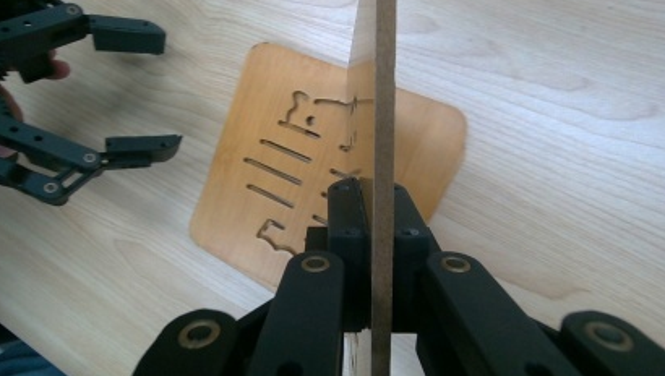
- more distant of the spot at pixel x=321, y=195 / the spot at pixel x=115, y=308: The spot at pixel x=115, y=308
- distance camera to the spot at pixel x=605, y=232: 18.0 cm
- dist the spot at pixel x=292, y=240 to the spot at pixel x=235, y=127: 8.0 cm
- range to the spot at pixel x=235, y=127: 22.3 cm
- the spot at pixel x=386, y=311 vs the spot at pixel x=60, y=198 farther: The spot at pixel x=60, y=198
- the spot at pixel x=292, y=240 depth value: 21.8 cm
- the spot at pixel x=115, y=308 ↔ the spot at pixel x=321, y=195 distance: 19.3 cm
